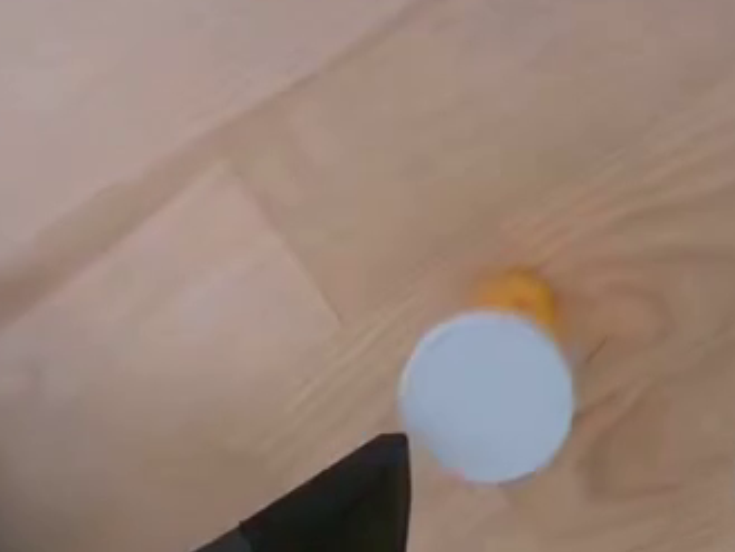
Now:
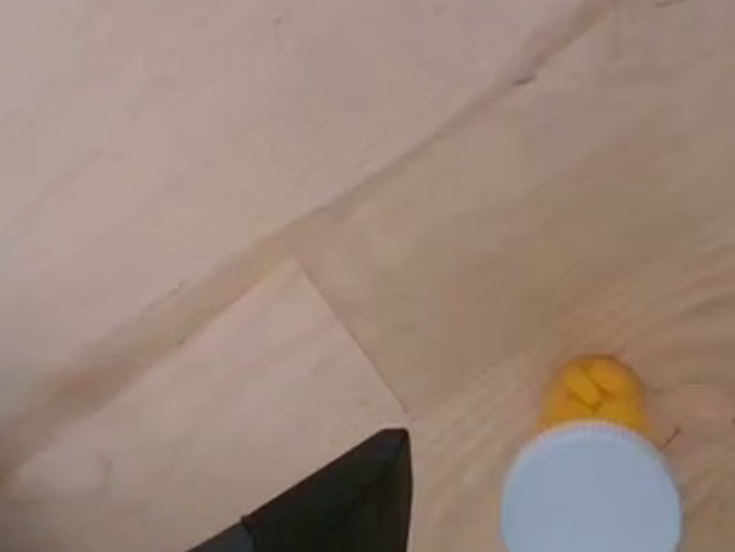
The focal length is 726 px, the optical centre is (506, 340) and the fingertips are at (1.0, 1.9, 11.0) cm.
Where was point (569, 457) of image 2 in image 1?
[479, 333]
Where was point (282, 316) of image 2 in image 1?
[214, 219]
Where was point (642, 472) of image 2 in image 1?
[539, 355]
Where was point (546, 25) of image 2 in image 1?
out of view
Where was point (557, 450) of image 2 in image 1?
[462, 331]
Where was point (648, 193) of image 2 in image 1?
[580, 103]
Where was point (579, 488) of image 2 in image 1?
[489, 362]
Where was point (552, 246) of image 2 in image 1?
[483, 155]
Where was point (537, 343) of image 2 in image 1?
[465, 252]
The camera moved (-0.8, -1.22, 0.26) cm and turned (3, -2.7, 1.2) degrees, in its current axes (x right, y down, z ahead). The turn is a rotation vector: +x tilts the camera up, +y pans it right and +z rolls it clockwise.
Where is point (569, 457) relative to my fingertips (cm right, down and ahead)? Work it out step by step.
In image 1: (479, 333)
Lens distortion: small
Without the rotation = (479, 333) rotated by (-3, 2.7, -1.2) degrees = (513, 371)
Shift in y = 371 − 457 = -86 px
Pixels from centre = 371 − 340 = 31 px
Depth = (focal length × move down − pixels from centre × move ahead) ÷ shift = (726 × (-1.22) − 31 × 0.26) ÷ (-86) = (-885.72 − 8.06) ÷ (-86) = -893.78 ÷ (-86) = 10.4 cm
Right of the camera = (x − centre x) × depth ÷ focal length = (569 − 506) × 10.4 ÷ 726 = 0.9 cm
Down from the camera = (y − centre y) × depth ÷ focal length = (457 − 340) × 10.4 ÷ 726 = 1.7 cm
Offset = (right, down, depth) − fingertips = (0.9, 1.7, 10.4) − (1.0, 1.9, 11.0) = (-0.1, -0.2, -0.6) cm
Would the fingertips close on that exact spot? yes
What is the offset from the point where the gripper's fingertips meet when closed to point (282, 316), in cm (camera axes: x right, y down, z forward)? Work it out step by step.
In image 1: (214, 219)
Lens distortion: small
Without the rotation = (214, 219) rotated by (-3, 2.7, -1.2) degrees = (253, 265)
Shift in y = 265 − 316 = -51 px
Pixels from centre = 265 − 340 = -75 px
Depth = (focal length × move down − pixels from centre × move ahead) ÷ shift = (726 × (-1.22) − (-75) × 0.26) ÷ (-51) = (-885.72 − (-19.5)) ÷ (-51) = -866.22 ÷ (-51) = 17.0 cm
Right of the camera = (x − centre x) × depth ÷ focal length = (282 − 506) × 17.0 ÷ 726 = -5.2 cm
Down from the camera = (y − centre y) × depth ÷ focal length = (316 − 340) × 17.0 ÷ 726 = -0.6 cm
Offset = (right, down, depth) − fingertips = (-5.2, -0.6, 17.0) − (1.0, 1.9, 11.0) = (-6.2, -2.5, 6.0) cm
Would the fingertips close on that exact spot? no
